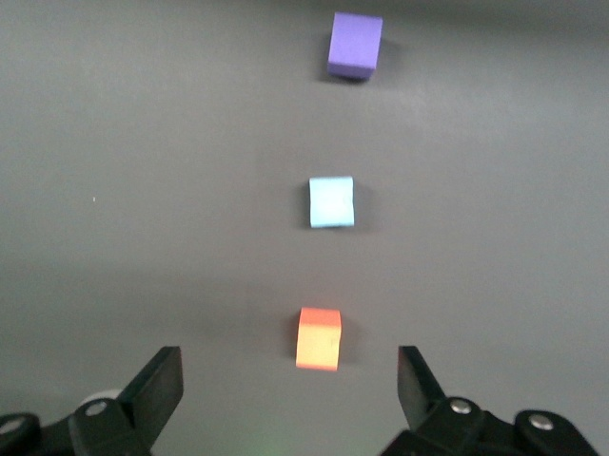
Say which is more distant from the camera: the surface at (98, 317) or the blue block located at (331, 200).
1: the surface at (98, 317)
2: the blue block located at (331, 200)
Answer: 1
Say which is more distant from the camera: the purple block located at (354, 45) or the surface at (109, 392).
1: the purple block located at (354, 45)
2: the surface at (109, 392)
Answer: 2
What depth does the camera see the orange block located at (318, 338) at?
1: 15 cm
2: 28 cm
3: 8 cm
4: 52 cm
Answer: 4
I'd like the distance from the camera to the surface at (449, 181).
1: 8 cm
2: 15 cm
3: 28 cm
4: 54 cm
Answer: 4
